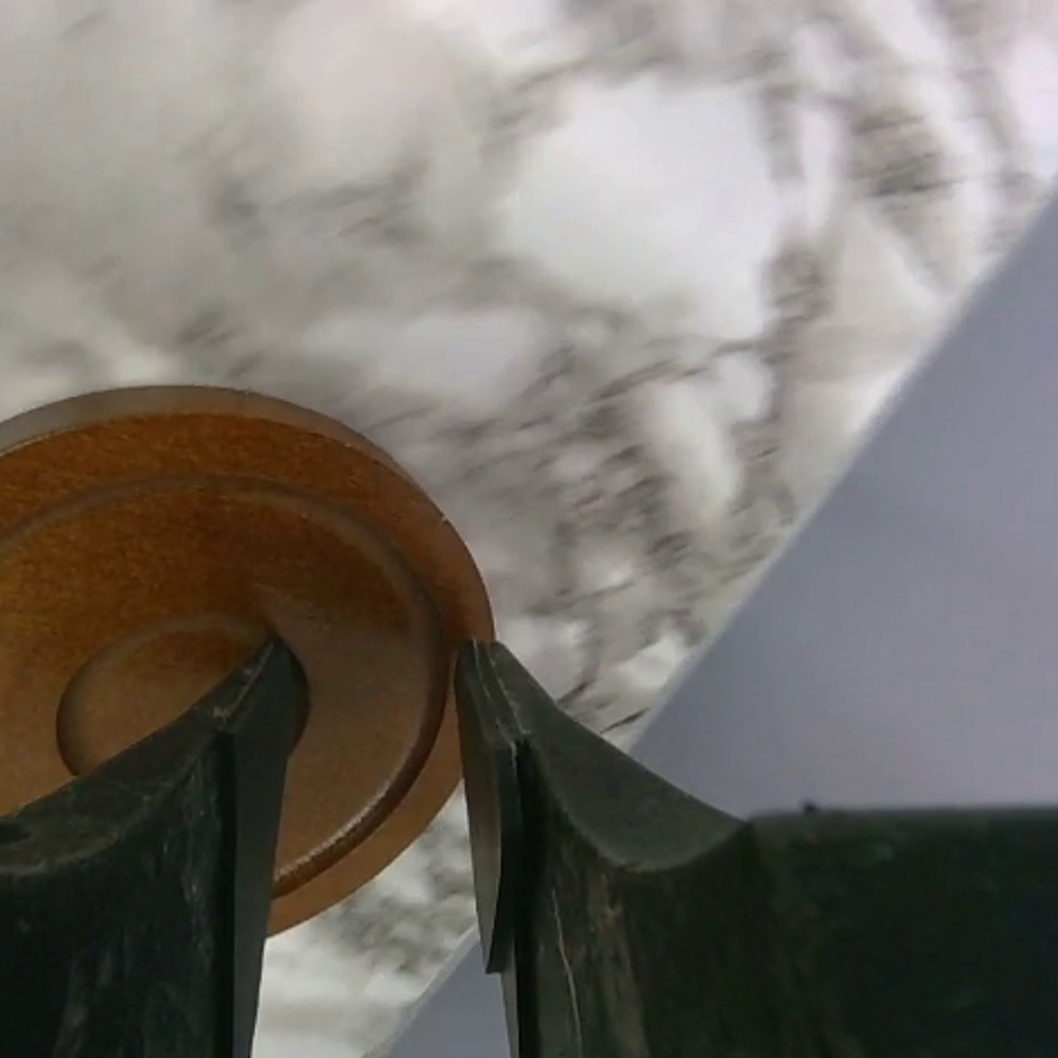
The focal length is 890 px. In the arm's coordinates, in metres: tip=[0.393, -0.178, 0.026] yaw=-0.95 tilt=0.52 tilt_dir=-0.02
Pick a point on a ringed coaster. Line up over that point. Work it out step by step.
Ringed coaster: pixel (66, 580)
Where the gripper would land: (367, 643)
Offset right in the image ≈ -0.046 m
Offset up in the image ≈ 0.020 m
Image right, in the arm's axes = (cos(yaw), sin(yaw)) = (cos(-0.95), sin(-0.95)) = (0.582, -0.813)
Image up, in the arm's axes = (-sin(yaw), cos(yaw)) = (0.813, 0.582)
Move = offset right × image right + offset up × image up = -0.046 × (0.582, -0.813) + 0.020 × (0.813, 0.582) = (-0.011, 0.049) m
Target = tip + move = (0.393, -0.178) + (-0.011, 0.049) = (0.382, -0.129) m
Distance to move = √((-0.011)² + 0.049²) = 0.050 m
Lined up already (within 0.02 m)? 0.050 ≥ 0.02, so no
